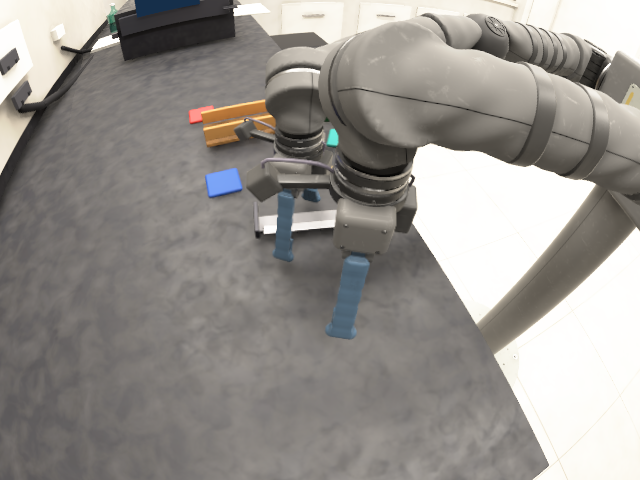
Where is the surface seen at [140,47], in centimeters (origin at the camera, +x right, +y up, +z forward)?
(-75.6, 81.0, 109.1)

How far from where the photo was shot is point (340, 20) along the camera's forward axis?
279.7 centimetres

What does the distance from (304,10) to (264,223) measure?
2.944 metres

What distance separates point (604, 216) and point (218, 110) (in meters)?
0.940

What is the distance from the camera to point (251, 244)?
1.839 ft

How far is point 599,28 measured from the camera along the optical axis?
8.387 ft

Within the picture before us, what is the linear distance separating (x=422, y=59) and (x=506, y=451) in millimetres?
494

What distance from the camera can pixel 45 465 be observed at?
287 millimetres

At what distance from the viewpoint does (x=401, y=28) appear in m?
0.167

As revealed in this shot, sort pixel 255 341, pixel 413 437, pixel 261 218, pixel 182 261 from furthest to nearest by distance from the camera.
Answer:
pixel 261 218 > pixel 182 261 > pixel 255 341 > pixel 413 437

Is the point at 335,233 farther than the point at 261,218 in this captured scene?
No

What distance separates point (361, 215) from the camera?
0.823 ft

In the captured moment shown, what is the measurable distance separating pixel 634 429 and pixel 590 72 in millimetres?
1874

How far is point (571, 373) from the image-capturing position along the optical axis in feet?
4.121

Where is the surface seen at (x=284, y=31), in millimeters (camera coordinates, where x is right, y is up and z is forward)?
(-338, 1987, 2724)

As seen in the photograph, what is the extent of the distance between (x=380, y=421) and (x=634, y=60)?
0.785m

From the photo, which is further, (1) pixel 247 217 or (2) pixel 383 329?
(1) pixel 247 217

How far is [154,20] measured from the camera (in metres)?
1.012

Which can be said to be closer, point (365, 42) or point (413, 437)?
point (365, 42)

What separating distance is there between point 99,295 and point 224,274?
9.06 inches

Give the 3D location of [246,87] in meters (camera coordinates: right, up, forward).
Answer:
(-0.224, 0.465, 0.923)

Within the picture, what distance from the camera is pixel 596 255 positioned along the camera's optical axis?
61.0 cm

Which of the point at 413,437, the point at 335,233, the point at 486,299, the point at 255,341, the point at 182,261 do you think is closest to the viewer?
the point at 335,233
